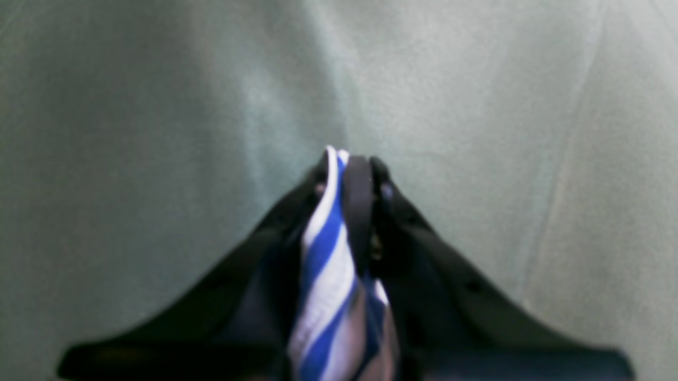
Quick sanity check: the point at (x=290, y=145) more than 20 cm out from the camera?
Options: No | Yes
No
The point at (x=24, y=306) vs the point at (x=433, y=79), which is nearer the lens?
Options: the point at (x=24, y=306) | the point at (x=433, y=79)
the point at (x=24, y=306)
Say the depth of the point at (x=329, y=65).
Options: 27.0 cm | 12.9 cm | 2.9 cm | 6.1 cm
12.9 cm
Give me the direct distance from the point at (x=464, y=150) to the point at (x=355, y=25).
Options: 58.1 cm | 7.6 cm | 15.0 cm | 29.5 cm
7.6 cm
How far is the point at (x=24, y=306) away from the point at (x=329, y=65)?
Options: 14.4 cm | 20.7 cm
14.4 cm
